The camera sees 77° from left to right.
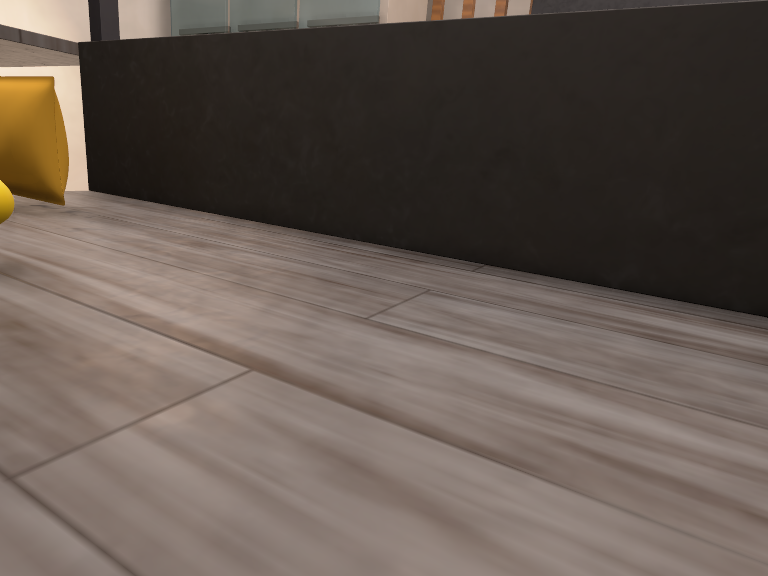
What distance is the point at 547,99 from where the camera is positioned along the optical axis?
25.24 inches

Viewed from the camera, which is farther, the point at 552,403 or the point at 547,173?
the point at 547,173

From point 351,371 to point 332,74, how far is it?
0.62 meters

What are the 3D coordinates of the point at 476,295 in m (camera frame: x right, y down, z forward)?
(0.106, 0.009, 0.551)

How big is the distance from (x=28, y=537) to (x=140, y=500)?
0.121 ft

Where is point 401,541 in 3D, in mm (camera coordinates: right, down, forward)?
(7, 98, 187)

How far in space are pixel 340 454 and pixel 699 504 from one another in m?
0.17

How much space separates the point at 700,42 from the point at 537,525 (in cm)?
59.4

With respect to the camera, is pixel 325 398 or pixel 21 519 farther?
pixel 325 398

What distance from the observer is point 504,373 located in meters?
0.35

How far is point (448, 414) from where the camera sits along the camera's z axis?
28.5 cm

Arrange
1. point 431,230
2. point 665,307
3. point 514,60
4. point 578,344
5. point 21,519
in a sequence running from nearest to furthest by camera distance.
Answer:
1. point 21,519
2. point 578,344
3. point 665,307
4. point 514,60
5. point 431,230

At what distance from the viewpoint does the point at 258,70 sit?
0.87 m

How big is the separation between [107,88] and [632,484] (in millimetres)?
1266

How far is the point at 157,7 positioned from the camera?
300.7 cm

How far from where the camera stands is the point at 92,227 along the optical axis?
746 mm

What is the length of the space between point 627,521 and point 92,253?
612mm

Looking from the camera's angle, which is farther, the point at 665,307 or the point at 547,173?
the point at 547,173

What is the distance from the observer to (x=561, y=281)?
0.66 m

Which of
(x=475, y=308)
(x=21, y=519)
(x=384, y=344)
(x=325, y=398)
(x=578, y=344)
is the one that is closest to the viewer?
(x=21, y=519)

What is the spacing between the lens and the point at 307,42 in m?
0.81

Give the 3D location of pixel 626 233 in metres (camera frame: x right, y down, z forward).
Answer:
(0.313, -0.070, 0.623)

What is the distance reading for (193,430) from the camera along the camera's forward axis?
0.25 metres
